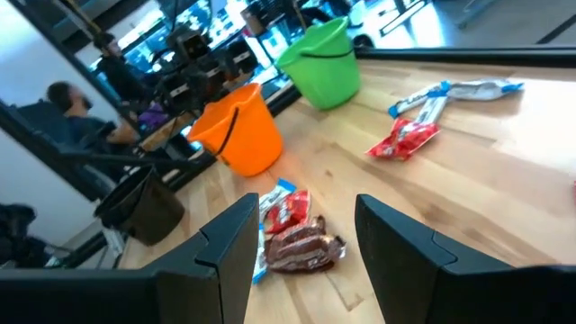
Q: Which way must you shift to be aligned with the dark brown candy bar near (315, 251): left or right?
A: Easy: right.
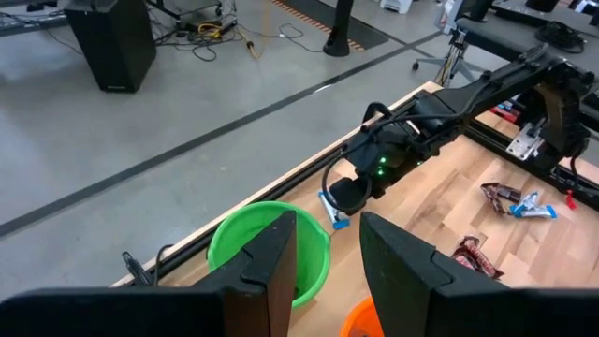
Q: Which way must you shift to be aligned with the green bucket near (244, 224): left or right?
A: Easy: left.
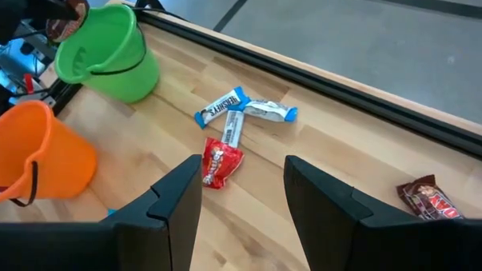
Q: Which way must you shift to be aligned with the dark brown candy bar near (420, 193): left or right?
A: Easy: right.
